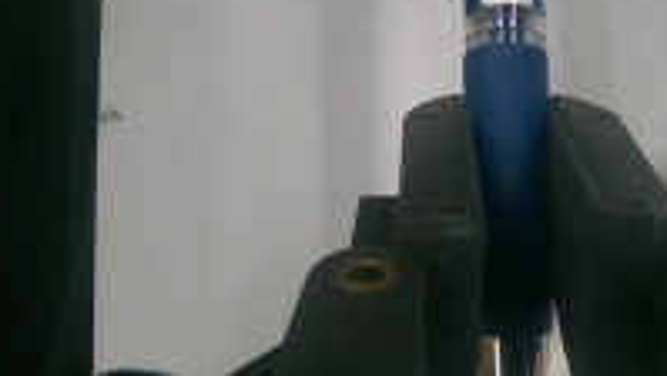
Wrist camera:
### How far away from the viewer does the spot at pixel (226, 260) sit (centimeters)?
18.2cm

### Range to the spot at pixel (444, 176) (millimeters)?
76mm

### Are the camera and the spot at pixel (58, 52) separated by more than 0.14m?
yes

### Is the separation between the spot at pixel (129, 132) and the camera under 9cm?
no

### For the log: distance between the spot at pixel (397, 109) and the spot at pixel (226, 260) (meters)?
0.055m

